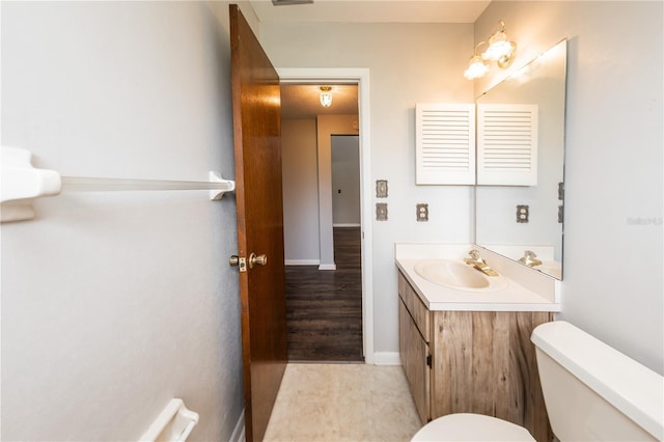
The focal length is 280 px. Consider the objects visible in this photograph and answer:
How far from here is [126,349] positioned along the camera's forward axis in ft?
2.23

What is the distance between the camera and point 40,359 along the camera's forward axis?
1.60 ft

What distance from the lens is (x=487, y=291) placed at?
4.23 feet

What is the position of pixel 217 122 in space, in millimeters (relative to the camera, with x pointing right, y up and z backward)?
(-504, 431, -1224)

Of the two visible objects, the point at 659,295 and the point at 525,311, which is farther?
the point at 525,311

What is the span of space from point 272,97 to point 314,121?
279 cm

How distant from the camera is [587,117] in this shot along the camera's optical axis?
1028mm

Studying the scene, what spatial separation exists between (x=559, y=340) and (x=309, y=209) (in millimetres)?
3721

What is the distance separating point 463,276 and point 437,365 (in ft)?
2.26

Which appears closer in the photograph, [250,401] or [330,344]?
[250,401]

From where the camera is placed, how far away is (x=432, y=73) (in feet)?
6.14

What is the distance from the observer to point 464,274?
1.73 meters

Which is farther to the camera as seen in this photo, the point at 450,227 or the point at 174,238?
the point at 450,227

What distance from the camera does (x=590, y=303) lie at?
1026mm

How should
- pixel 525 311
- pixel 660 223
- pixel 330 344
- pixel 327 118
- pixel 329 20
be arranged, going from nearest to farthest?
pixel 660 223, pixel 525 311, pixel 329 20, pixel 330 344, pixel 327 118

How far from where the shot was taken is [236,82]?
3.57 ft

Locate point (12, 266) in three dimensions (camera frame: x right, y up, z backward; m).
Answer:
(-0.51, -0.07, -0.45)

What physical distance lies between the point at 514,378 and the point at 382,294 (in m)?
0.91

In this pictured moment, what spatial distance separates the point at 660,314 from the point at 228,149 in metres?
1.65

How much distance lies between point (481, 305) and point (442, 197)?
0.91 m

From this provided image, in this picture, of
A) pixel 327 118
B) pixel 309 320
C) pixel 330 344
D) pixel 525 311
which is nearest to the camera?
pixel 525 311

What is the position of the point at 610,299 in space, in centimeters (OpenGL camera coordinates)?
(95, -27, -95)

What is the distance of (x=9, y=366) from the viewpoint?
0.44 metres
